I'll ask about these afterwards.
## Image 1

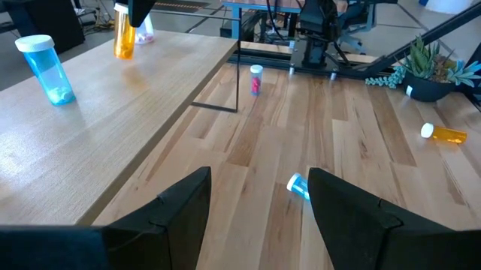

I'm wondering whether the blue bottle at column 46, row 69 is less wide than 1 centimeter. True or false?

false

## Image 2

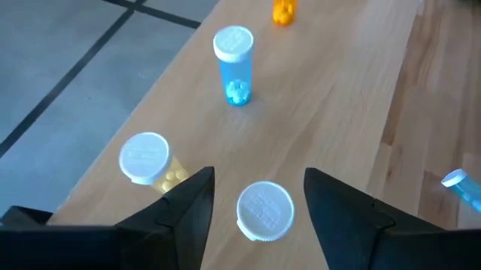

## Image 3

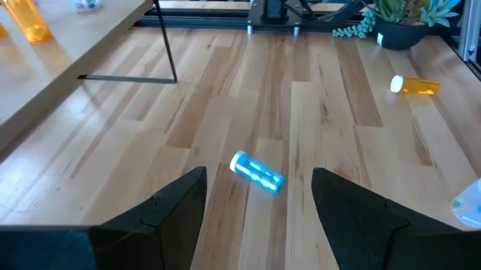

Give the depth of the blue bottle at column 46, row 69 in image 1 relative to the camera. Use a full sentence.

The blue bottle at column 46, row 69 in image 1 sits 22.2 centimeters from the camera.

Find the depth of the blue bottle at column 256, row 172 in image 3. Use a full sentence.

The blue bottle at column 256, row 172 in image 3 appears at a camera distance of 28.5 centimeters.

